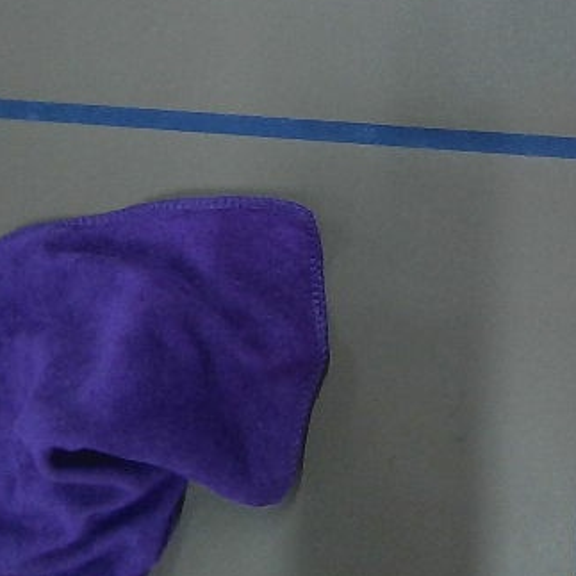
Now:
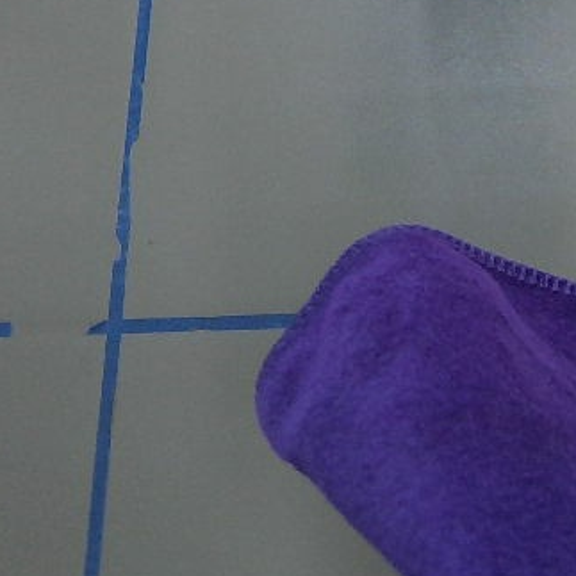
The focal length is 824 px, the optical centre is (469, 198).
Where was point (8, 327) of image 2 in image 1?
out of view
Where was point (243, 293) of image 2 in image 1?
out of view
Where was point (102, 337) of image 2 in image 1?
out of view
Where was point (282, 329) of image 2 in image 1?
[37, 123]
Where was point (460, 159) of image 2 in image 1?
out of view
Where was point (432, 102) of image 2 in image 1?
out of view
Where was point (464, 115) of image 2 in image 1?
out of view
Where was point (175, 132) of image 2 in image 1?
out of view
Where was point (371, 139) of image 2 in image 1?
out of view
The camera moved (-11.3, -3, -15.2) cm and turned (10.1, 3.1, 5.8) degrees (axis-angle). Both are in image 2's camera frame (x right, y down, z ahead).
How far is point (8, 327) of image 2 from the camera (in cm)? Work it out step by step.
Match in image 1: out of view, so can't triangulate
Depth by eye ≈ 56.2 cm
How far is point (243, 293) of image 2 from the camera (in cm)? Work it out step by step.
Match in image 1: out of view, so can't triangulate
Depth by eye ≈ 55.9 cm
